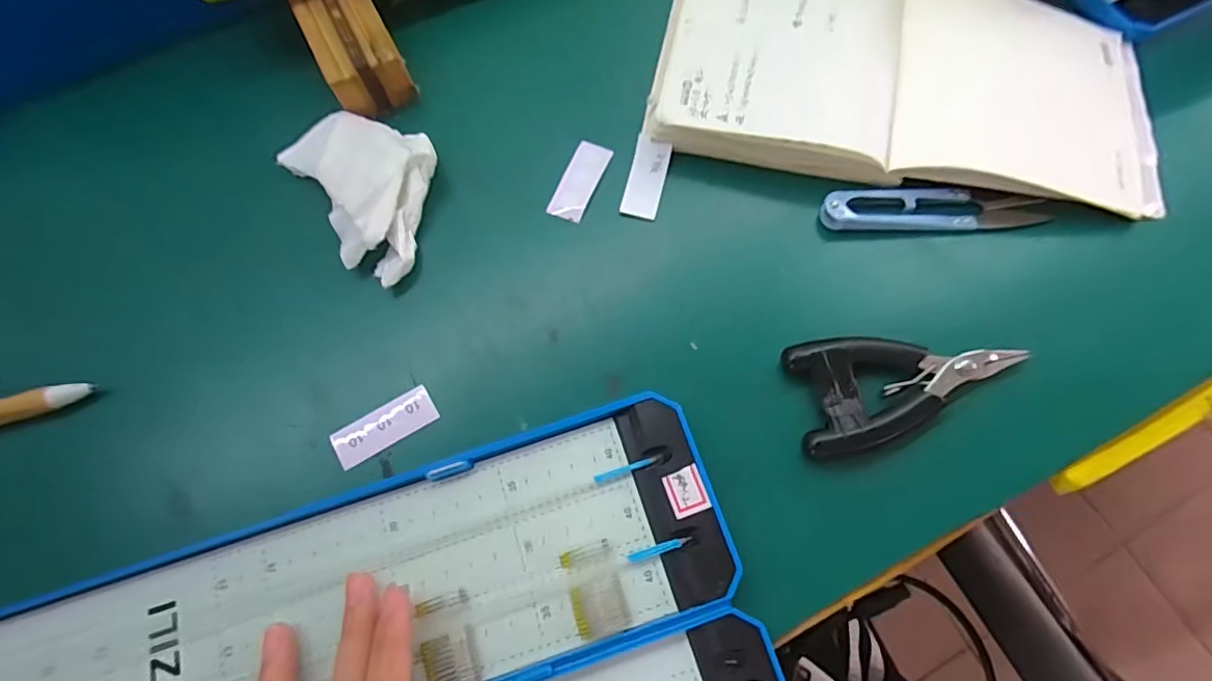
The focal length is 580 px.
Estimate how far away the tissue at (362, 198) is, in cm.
28.6
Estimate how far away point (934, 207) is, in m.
0.28
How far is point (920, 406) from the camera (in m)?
0.24
